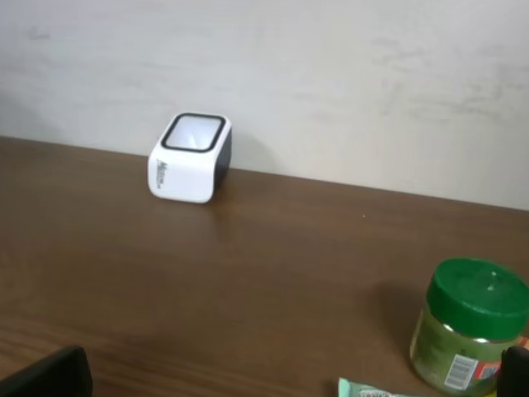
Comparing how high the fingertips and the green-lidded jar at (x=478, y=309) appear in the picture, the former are lower.
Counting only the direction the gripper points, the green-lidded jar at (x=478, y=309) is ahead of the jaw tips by 14 centimetres.
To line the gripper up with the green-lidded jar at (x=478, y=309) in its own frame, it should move 12 centimetres right and 9 centimetres down.
